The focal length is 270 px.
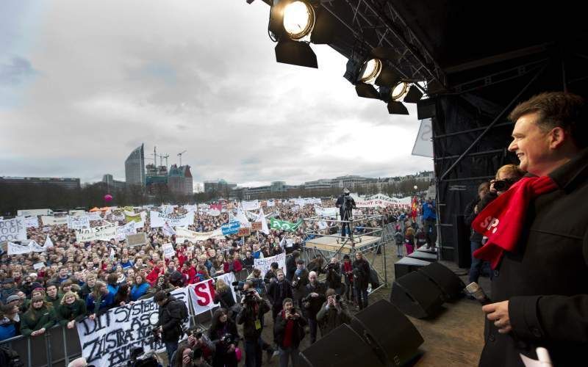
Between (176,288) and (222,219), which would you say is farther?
(222,219)

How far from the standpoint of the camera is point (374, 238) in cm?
1145

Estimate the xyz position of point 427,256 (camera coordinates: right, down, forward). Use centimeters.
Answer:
(365, 200, 741)

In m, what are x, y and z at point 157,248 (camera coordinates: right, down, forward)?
(-7.47, 3.56, 14.82)

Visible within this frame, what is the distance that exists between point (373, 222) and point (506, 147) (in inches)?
662

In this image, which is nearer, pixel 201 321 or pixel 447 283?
pixel 447 283

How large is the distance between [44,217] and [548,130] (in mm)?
39523

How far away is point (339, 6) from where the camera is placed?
4660 millimetres

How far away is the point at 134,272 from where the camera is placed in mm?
8891

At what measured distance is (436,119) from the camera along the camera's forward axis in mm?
7059

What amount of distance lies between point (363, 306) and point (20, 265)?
50.2 ft

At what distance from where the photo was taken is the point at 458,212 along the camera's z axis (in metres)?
6.74

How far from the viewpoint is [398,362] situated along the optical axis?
2.44 m

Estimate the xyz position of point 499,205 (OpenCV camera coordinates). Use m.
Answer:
(1.01, 0.11, 1.34)

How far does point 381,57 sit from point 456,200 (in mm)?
4282

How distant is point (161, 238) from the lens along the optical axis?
18297 mm

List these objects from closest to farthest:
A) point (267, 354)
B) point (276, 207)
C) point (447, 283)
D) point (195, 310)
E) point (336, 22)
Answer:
point (447, 283)
point (336, 22)
point (267, 354)
point (195, 310)
point (276, 207)

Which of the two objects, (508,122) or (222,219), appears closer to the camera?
(508,122)

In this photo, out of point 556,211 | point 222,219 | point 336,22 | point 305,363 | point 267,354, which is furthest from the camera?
point 222,219

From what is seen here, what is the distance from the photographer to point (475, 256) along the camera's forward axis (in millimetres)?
1299

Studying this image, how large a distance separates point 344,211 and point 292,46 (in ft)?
28.3

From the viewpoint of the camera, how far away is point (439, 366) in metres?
2.47

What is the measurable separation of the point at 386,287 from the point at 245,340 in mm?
7000
